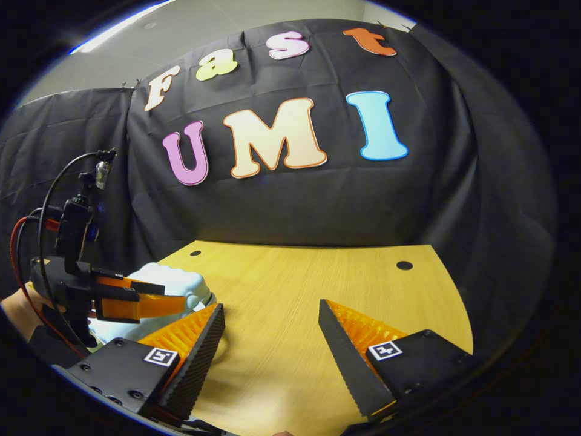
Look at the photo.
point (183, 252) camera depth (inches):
32.0
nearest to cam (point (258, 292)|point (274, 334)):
point (274, 334)
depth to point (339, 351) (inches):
3.5
